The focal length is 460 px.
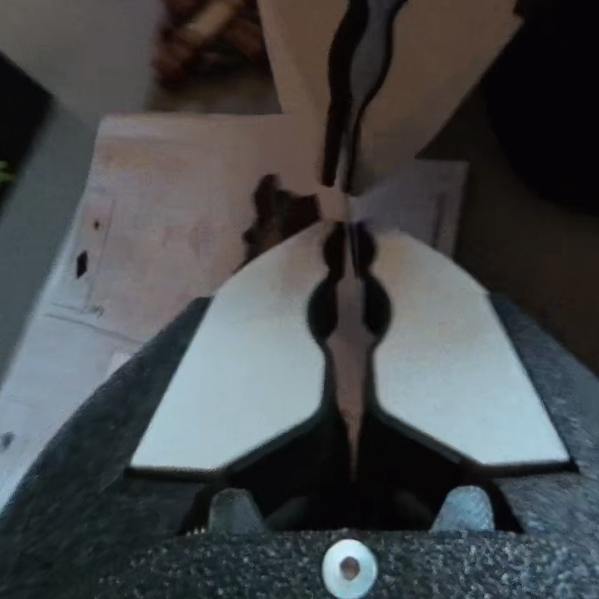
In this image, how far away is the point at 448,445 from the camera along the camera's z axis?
6.7 cm

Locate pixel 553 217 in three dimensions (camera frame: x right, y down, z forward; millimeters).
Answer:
(97, -32, 160)

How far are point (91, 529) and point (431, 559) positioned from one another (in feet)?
0.139

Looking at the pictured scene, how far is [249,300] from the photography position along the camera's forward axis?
9.7 cm

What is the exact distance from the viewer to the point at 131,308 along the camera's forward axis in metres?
0.208

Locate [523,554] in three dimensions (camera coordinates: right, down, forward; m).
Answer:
(0.025, 0.028, 0.051)

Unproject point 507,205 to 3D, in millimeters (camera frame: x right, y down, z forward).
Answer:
(82, -37, 167)

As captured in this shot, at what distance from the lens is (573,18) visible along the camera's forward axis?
0.161m

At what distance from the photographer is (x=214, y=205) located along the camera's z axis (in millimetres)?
209

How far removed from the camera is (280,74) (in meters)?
0.109

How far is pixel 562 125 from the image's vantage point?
15.5 centimetres

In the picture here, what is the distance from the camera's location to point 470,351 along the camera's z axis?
0.080m

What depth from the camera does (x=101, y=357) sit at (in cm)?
20.6

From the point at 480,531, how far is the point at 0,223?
263mm
